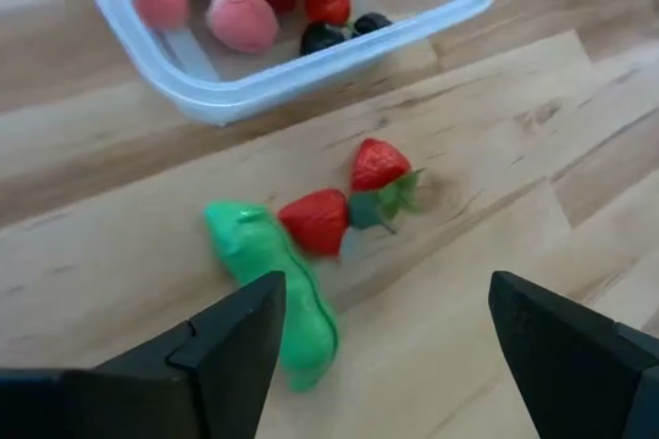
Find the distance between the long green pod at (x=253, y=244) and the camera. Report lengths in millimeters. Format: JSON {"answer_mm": 166}
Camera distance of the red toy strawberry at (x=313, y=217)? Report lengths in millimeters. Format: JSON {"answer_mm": 180}
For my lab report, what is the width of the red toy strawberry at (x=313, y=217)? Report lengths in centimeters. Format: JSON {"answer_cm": 3.0}
